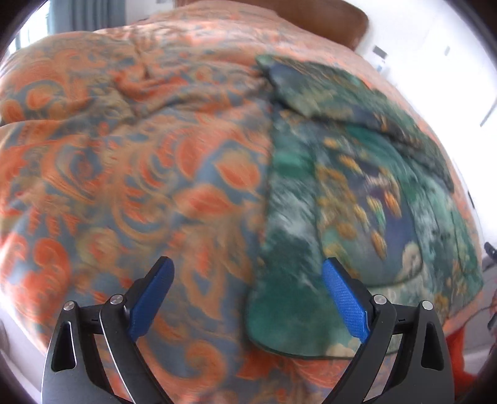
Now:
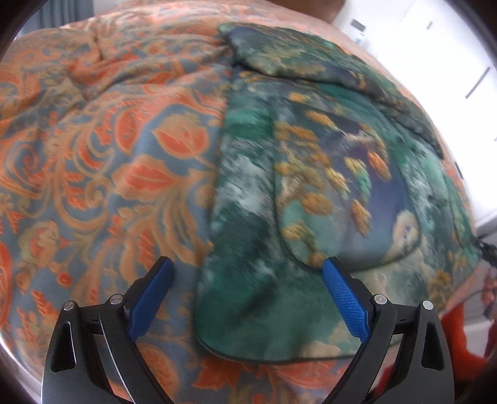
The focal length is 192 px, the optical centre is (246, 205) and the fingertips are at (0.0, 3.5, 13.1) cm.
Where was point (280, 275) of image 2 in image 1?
[318, 286]
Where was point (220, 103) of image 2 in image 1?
[265, 141]
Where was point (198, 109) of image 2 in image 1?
[249, 146]
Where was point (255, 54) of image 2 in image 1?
[294, 95]
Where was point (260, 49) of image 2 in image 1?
[298, 90]
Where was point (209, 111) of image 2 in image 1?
[257, 148]
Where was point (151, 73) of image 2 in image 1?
[201, 102]
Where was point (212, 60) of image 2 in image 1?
[253, 94]
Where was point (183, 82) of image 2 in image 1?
[233, 117]
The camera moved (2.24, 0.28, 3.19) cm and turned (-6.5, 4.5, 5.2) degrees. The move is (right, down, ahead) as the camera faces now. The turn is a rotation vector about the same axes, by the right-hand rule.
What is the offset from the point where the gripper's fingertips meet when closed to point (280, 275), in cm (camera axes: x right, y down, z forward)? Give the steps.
Match in image 1: (318, 286)
Lens distortion: too large to triangulate
Depth ≈ 9.5 cm
Right of the camera ≈ 1.8 cm
Down from the camera ≈ 3.7 cm
Offset = (right, down, depth) − fingertips = (1.8, 3.7, 9.5) − (0.0, 3.5, 13.1) = (1.8, 0.2, -3.6) cm
Between the fingers? maybe
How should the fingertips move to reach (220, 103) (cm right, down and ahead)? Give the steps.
Match in image 1: (265, 141)
Lens distortion: too large to triangulate
Depth ≈ 15.4 cm
Right of the camera ≈ -2.4 cm
Down from the camera ≈ -9.1 cm
Offset = (right, down, depth) − fingertips = (-2.4, -9.1, 15.4) − (0.0, 3.5, 13.1) = (-2.4, -12.6, 2.3) cm
Between the fingers? no
